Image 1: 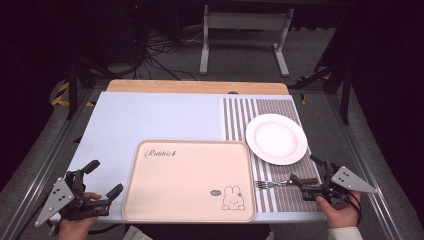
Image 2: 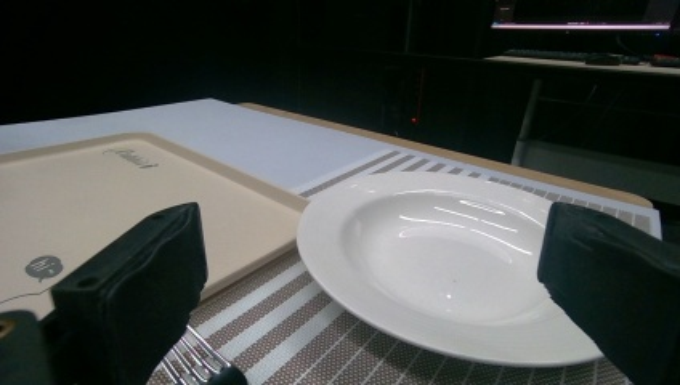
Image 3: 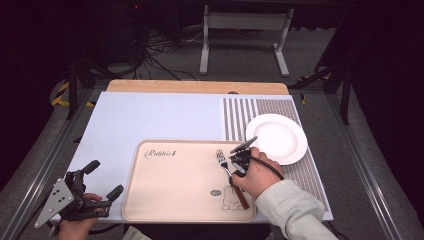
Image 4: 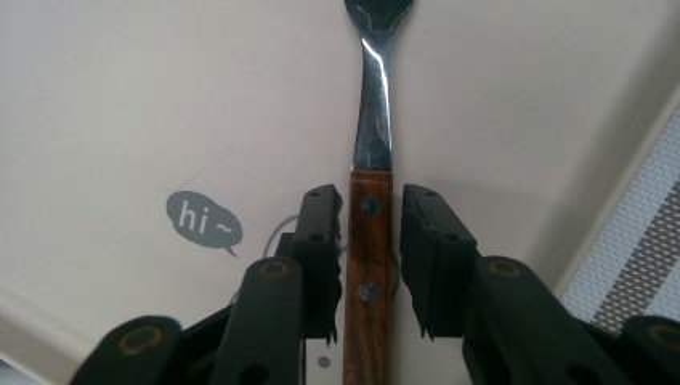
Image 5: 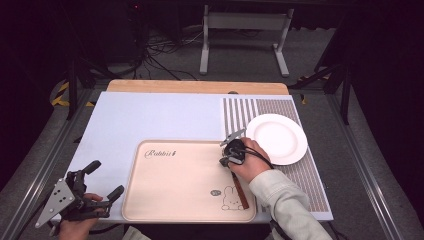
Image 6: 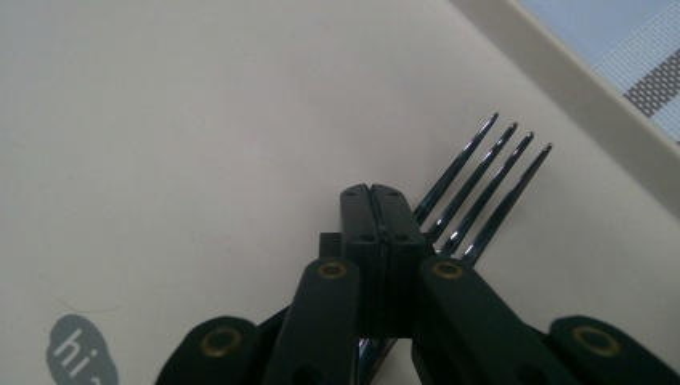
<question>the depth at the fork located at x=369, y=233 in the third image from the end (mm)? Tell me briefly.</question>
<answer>90mm from the camera.</answer>
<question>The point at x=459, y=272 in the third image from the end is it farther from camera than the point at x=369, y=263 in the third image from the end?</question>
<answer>Nope</answer>
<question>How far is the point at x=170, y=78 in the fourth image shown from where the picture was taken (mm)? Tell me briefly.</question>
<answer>Roughly 127mm from the viewpoint.</answer>
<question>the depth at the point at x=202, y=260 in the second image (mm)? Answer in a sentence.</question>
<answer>I'd say 83mm.</answer>
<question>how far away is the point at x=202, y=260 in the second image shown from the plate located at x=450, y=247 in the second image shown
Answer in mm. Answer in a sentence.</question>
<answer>It's about 217mm.</answer>
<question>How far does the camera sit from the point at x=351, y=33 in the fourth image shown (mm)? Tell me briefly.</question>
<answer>Around 114mm.</answer>
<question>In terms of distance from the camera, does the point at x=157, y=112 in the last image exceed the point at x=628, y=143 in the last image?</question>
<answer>Yep</answer>
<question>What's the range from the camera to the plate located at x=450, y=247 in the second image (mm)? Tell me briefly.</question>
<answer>Estimated at 265mm.</answer>
